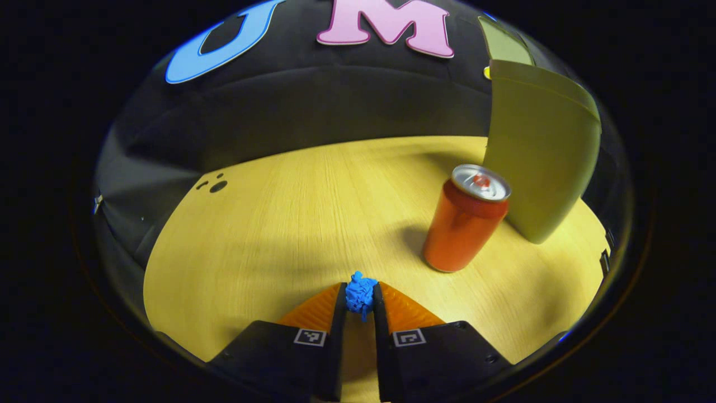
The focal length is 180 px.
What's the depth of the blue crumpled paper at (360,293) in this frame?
12.5 cm, roughly.

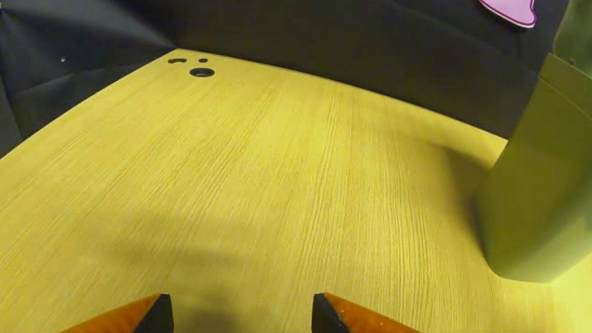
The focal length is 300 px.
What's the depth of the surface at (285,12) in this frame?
54.8 cm, roughly.

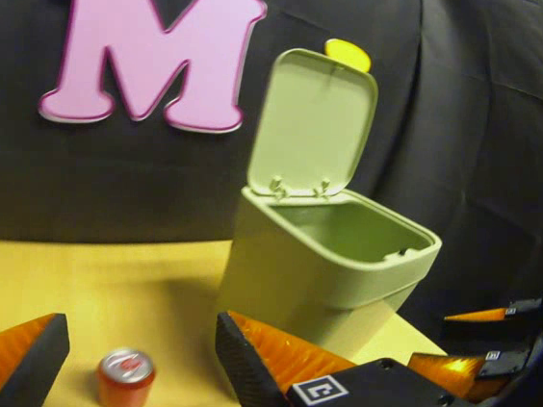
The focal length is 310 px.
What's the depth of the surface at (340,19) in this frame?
53.4 cm, roughly.

